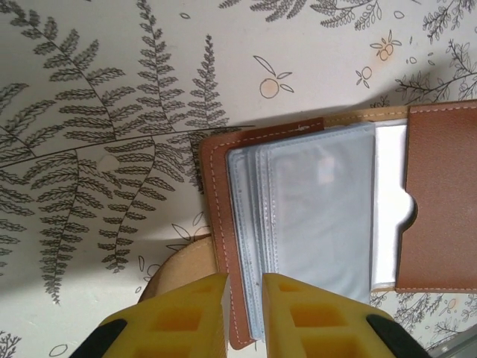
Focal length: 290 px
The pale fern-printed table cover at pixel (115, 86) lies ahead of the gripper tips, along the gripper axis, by 1.2 in.
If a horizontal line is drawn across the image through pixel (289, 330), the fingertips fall above it.
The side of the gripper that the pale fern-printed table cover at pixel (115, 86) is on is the left.
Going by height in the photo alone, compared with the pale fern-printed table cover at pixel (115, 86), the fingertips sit lower.
